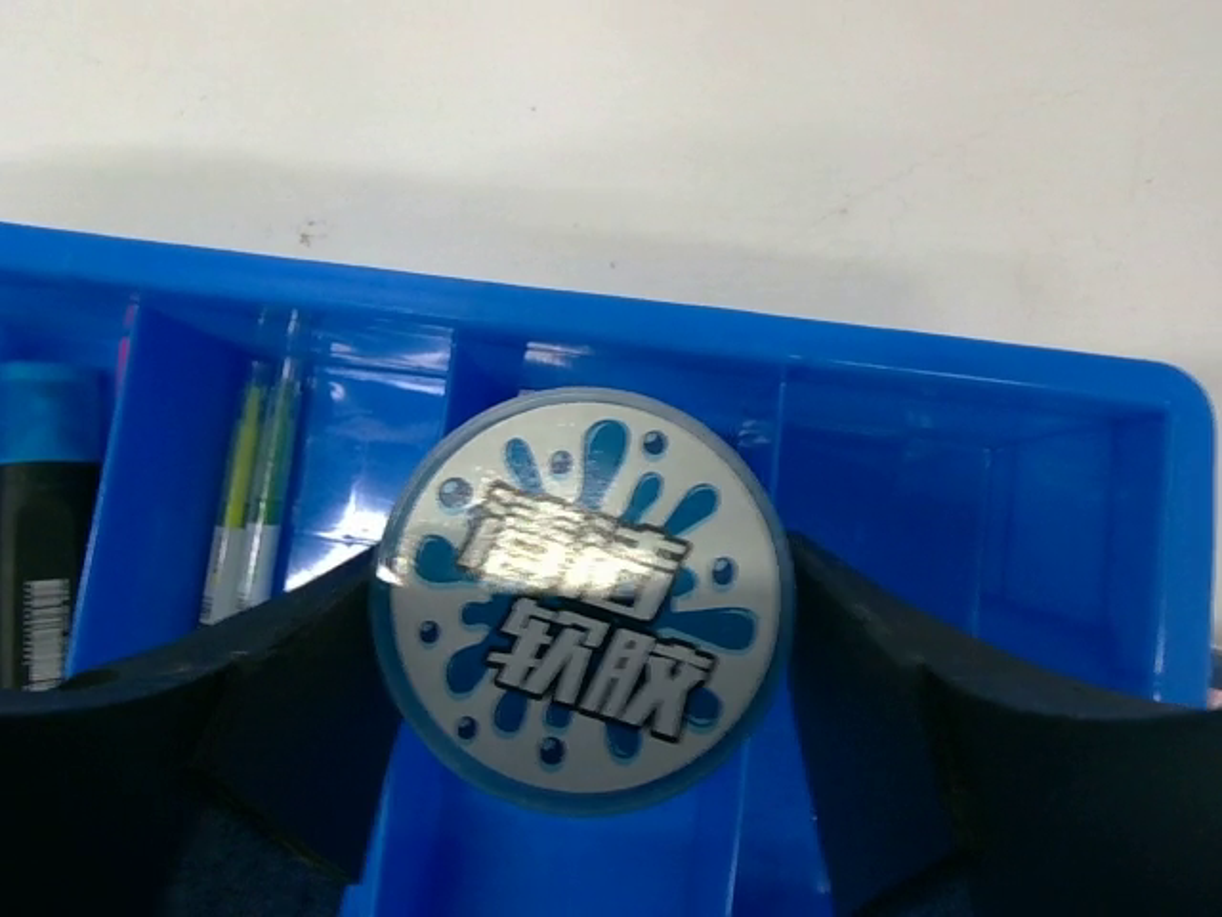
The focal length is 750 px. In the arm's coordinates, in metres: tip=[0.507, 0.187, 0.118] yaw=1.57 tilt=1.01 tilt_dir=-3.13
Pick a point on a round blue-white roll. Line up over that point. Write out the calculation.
Round blue-white roll: at (583, 602)
Spot straight below the gripper: (598, 549)
Gap right in the image ~ 0.001 m
Gap up in the image ~ -0.008 m
Image right, in the arm's axes = (cos(yaw), sin(yaw)) = (cos(1.57), sin(1.57)) = (0.001, 1.000)
Image up, in the arm's axes = (-sin(yaw), cos(yaw)) = (-1.000, 0.001)
Move = gap right * image right + gap up * image up = 0.001 * (0.001, 1.000) + (-0.008) * (-1.000, 0.001) = (0.008, 0.001) m
Target = tip + move = (0.507, 0.187) + (0.008, 0.001) = (0.515, 0.188) m
Length of the move = sqrt(0.008**2 + 0.001**2) = 0.008 m
Already lined up (within 0.02 m)? 0.008 < 0.02, so yes
